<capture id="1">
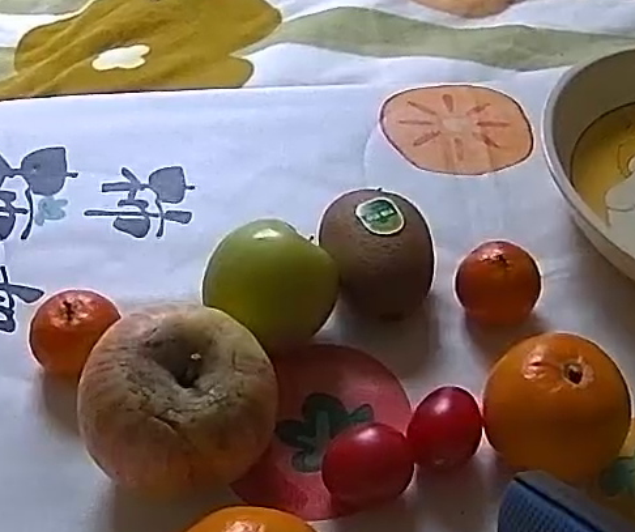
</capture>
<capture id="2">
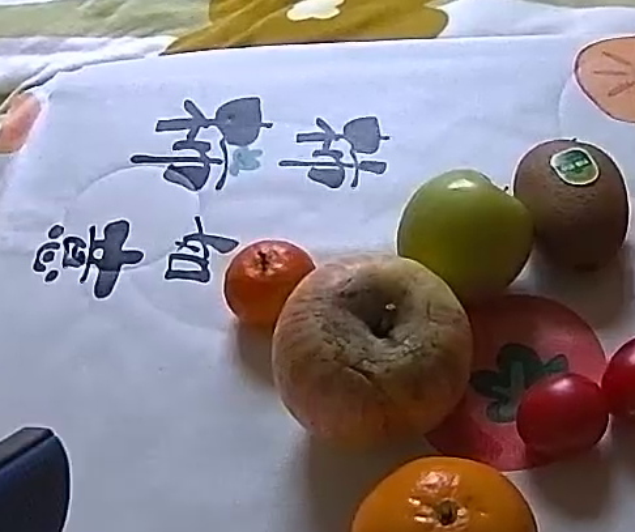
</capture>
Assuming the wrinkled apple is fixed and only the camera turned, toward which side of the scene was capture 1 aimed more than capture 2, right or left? Right.
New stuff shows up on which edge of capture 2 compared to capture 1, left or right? Left.
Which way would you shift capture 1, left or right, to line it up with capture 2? Right.
